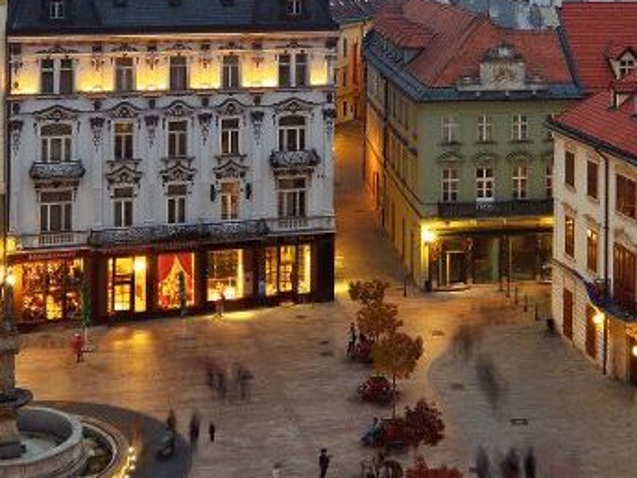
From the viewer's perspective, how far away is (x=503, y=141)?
67797 millimetres

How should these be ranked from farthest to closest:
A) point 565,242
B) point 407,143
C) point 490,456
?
point 407,143 > point 565,242 > point 490,456

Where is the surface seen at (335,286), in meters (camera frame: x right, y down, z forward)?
(0.83, 2.39, 67.50)

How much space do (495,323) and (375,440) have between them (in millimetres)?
18215

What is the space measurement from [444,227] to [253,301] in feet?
34.3

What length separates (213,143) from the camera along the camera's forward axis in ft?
207

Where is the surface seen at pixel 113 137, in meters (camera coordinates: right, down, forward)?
(-9.32, -4.62, 61.48)

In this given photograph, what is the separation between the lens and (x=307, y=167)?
64.4 metres

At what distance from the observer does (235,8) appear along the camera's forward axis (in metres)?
63.3

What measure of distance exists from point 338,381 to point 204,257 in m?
12.8

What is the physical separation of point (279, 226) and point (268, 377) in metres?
12.7

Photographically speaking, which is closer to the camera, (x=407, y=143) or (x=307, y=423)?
(x=307, y=423)

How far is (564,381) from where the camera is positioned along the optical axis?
52.8 m

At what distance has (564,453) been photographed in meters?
44.6

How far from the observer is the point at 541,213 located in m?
68.1

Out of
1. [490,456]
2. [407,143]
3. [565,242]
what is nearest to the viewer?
[490,456]

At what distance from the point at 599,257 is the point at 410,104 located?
61.9 ft

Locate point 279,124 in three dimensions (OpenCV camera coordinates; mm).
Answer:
(-1841, -5441, 64216)

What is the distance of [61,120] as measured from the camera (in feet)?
198

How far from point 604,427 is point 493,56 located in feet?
83.6

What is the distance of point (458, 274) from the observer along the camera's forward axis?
225 feet

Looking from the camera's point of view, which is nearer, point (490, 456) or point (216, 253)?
point (490, 456)

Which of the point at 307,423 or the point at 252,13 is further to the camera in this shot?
the point at 252,13
